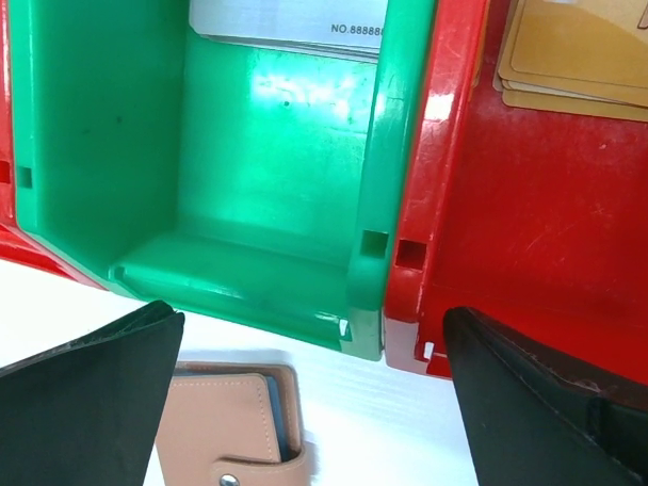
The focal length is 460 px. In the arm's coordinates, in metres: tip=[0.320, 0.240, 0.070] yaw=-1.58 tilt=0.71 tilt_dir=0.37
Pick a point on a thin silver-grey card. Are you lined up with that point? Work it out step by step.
Thin silver-grey card: pixel (296, 21)
Spot straight below the gripper: (335, 285)
Offset right in the image ≈ -0.019 m
Offset up in the image ≈ 0.096 m
Image right, in the arm's axes = (cos(yaw), sin(yaw)) = (cos(-1.58), sin(-1.58)) = (-0.009, -1.000)
Image up, in the arm's axes = (-sin(yaw), cos(yaw)) = (1.000, -0.009)
Move = offset right · image right + offset up · image up = -0.019 · (-0.009, -1.000) + 0.096 · (1.000, -0.009) = (0.096, 0.018) m
Target = tip + move = (0.320, 0.240) + (0.096, 0.018) = (0.416, 0.258) m
Length of the move = √(0.096² + 0.018²) = 0.098 m
Lined up (within 0.02 m)? 0.098 ≥ 0.02, so no
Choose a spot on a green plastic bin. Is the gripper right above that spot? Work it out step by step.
Green plastic bin: pixel (275, 181)
Spot straight below the gripper: (335, 285)
Offset right in the image ≈ -0.034 m
Offset up in the image ≈ 0.037 m
Image right, in the arm's axes = (cos(yaw), sin(yaw)) = (cos(-1.58), sin(-1.58)) = (-0.009, -1.000)
Image up, in the arm's axes = (-sin(yaw), cos(yaw)) = (1.000, -0.009)
Move = offset right · image right + offset up · image up = -0.034 · (-0.009, -1.000) + 0.037 · (1.000, -0.009) = (0.037, 0.034) m
Target = tip + move = (0.320, 0.240) + (0.037, 0.034) = (0.357, 0.274) m
Length of the move = √(0.037² + 0.034²) = 0.050 m
Lined up (within 0.02 m)? 0.050 ≥ 0.02, so no
